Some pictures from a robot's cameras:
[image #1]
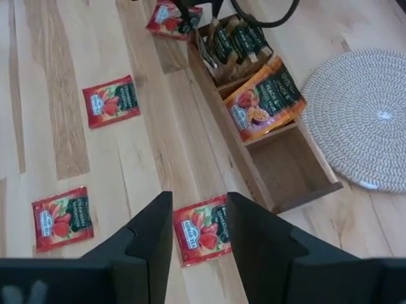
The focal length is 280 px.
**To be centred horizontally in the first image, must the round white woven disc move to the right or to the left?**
left

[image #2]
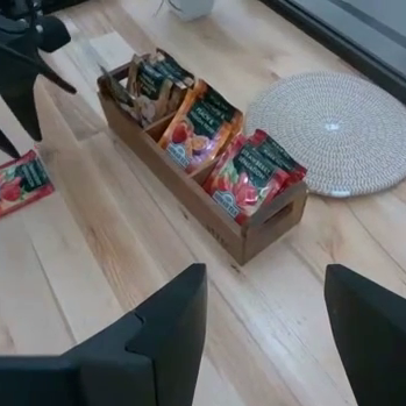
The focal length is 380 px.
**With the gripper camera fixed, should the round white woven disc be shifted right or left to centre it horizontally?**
left

